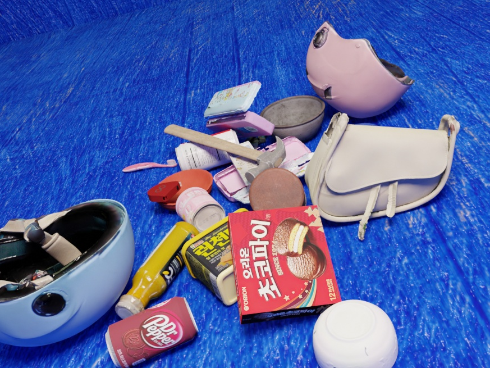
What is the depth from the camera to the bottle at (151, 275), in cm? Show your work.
Edges: (193, 226), (121, 318)
Physical span across the line of sight ≈ 18.7 cm
Apparent span = sqrt((193 - 121)^2 + (318 - 226)^2) = 117 px
Focal length ≈ 520 px
Distance = focal length * physical span / apparent span = 520 * 18.7 / 117 = 83.1 cm
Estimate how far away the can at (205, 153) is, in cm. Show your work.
Edges: (177, 160), (238, 141)
Physical span across the line of sight ≈ 13.8 cm
Apparent span = sqrt((238 - 177)^2 + (160 - 141)^2) = 64 px
Distance = focal length * physical span / apparent span = 520 * 13.8 / 64 = 112.1 cm
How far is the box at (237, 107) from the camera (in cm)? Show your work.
Edges: (206, 125), (274, 125)
Physical span across the line of sight ≈ 14.9 cm
Apparent span = 274 - 206 = 68 px
Distance = focal length * physical span / apparent span = 520 * 14.9 / 68 = 113.9 cm
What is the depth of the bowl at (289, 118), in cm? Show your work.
Edges: (260, 114), (324, 114)
Physical span across the line of sight ≈ 14.2 cm
Apparent span = 324 - 260 = 64 px
Distance = focal length * physical span / apparent span = 520 * 14.2 / 64 = 115.4 cm
